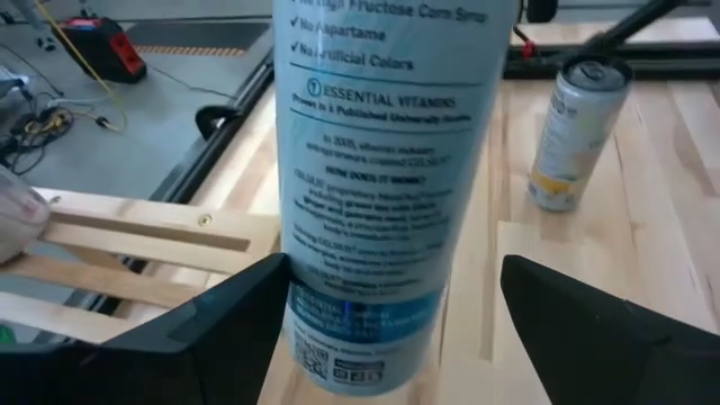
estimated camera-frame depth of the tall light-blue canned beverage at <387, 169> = 7.9 centimeters.
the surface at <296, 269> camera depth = 10.0 centimeters.
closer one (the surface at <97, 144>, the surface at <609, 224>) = The surface at <609, 224>.
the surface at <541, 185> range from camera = 38.5 centimeters.
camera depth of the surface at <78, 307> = 22.1 centimeters.
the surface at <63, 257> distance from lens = 25.3 centimeters.
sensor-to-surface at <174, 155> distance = 198.0 centimeters.
